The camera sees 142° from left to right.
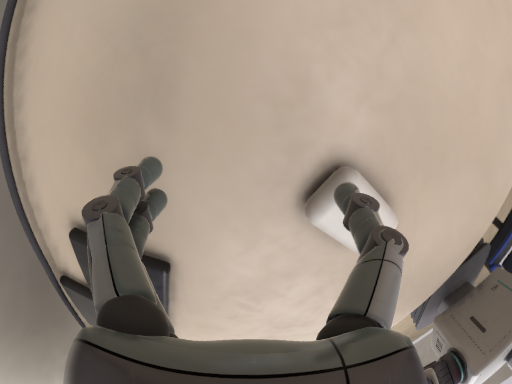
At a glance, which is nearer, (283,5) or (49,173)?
(283,5)

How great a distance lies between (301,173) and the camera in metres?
0.183

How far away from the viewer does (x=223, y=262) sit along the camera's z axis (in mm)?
239

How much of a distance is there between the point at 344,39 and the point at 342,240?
0.185 metres

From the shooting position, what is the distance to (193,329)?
352mm

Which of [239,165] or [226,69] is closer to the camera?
[226,69]

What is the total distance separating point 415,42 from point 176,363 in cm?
25.4

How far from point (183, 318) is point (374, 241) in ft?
1.251

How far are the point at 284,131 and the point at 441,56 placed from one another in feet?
0.652

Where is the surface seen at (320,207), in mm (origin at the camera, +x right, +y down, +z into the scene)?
(56, 13, 171)

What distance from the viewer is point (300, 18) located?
11.6 cm

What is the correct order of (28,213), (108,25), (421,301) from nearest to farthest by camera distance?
1. (108,25)
2. (28,213)
3. (421,301)

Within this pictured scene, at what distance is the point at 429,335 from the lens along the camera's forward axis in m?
3.985

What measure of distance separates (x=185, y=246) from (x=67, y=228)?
0.200m

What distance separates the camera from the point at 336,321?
0.160 feet

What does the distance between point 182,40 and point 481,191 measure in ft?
1.563

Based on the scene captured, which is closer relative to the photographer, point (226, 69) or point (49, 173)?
point (226, 69)

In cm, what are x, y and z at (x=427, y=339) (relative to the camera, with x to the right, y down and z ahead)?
(589.7, 507.2, 397.1)

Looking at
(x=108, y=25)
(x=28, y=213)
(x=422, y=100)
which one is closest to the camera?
(x=108, y=25)

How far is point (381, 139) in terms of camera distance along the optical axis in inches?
6.57

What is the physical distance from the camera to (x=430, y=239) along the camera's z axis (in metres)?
0.246

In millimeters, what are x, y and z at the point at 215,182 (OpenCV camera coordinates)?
(-37, -9, 185)

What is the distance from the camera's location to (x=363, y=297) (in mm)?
51
